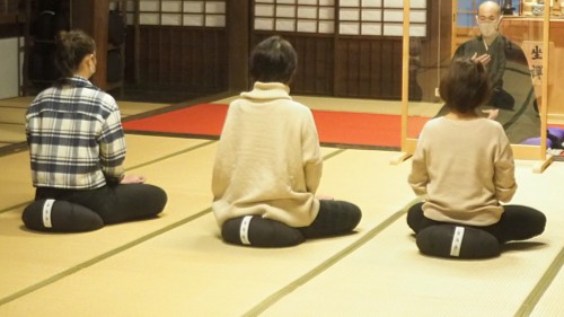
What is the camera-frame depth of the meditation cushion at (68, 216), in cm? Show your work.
Opposite edges: (21, 215), (103, 219)
True span across the line of sight ≈ 32.0 cm
Apparent span = √((103 - 21)² + (219 - 215)²) = 82 px
Focal length ≈ 1130 px
Distance from the camera = focal length · true span / apparent span = 1130 · 32.0 / 82 = 441.0 cm
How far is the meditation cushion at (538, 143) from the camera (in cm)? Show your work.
Opposite edges: (521, 143), (552, 147)
True span across the line of sight ≈ 17.7 cm
Apparent span = √((552 - 521)² + (147 - 143)²) = 31 px
Distance from the camera = focal length · true span / apparent span = 1130 · 17.7 / 31 = 645.2 cm
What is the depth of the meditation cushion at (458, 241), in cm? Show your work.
Opposite edges: (415, 238), (502, 245)
True span across the line of sight ≈ 31.8 cm
Apparent span = √((502 - 415)² + (245 - 238)²) = 87 px
Distance from the camera = focal length · true span / apparent span = 1130 · 31.8 / 87 = 413.0 cm
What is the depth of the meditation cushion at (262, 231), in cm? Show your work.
Opposite edges: (220, 229), (303, 234)
True span across the line of sight ≈ 31.4 cm
Apparent span = √((303 - 220)² + (234 - 229)²) = 83 px
Distance from the camera = focal length · true span / apparent span = 1130 · 31.4 / 83 = 427.5 cm
